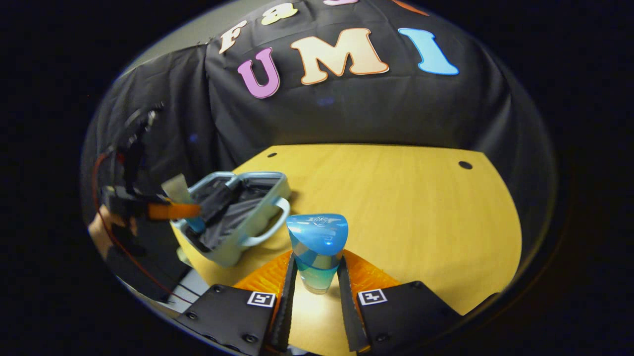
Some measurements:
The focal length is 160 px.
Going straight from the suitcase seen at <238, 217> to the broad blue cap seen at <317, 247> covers 41.2 centimeters.
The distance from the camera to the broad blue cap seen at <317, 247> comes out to 9.2 centimeters.
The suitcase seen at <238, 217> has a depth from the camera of 42.4 centimeters.
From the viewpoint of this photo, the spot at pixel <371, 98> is 52.5 centimeters away.
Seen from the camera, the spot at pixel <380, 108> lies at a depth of 53.6 centimeters.
